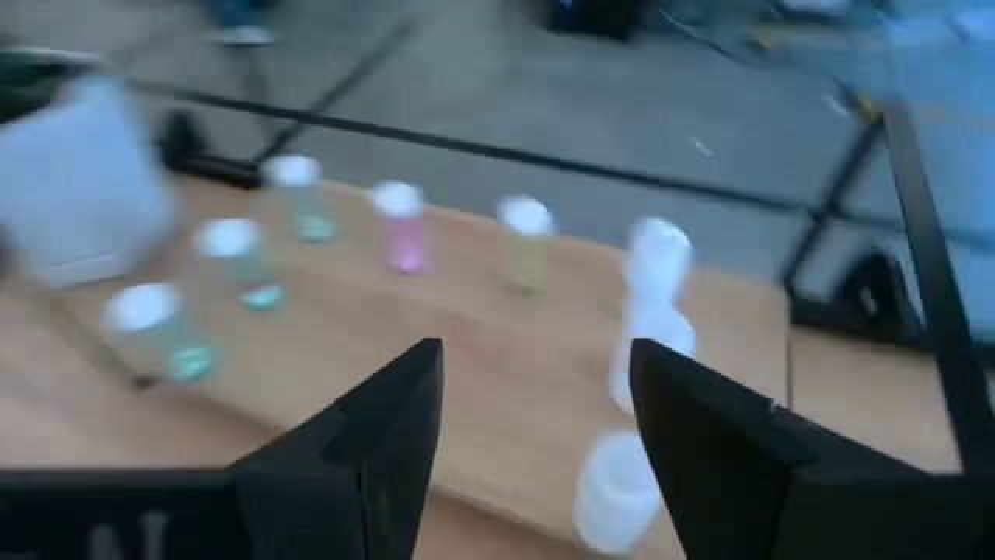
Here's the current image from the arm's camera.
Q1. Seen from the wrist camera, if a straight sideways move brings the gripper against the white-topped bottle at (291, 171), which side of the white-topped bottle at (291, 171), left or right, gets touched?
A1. Right.

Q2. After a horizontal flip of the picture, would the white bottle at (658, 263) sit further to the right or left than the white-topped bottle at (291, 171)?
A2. Left.

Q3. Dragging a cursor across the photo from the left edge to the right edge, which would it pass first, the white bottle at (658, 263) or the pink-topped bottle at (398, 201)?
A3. The pink-topped bottle.

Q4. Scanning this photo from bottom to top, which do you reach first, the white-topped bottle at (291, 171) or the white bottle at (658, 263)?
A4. The white bottle.

